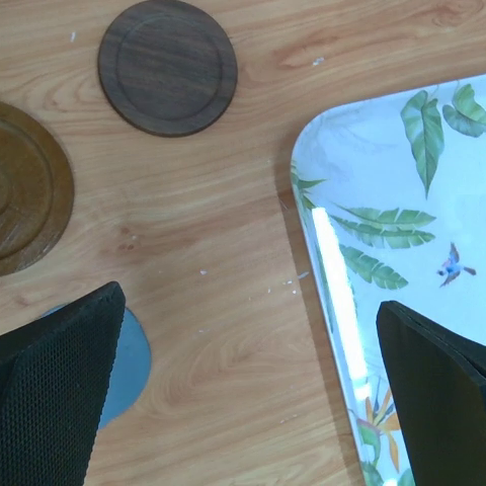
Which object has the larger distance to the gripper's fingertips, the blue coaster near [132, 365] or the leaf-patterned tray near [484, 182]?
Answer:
the leaf-patterned tray
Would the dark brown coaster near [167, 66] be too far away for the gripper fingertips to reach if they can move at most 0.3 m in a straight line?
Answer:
no
